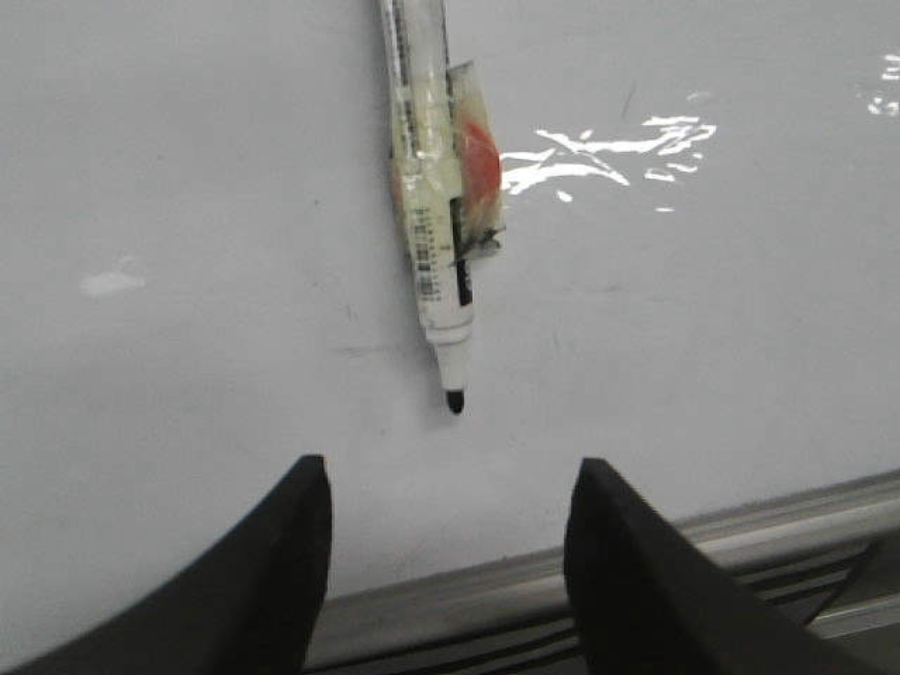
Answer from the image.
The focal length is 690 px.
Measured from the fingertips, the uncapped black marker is 3.2 inches away.
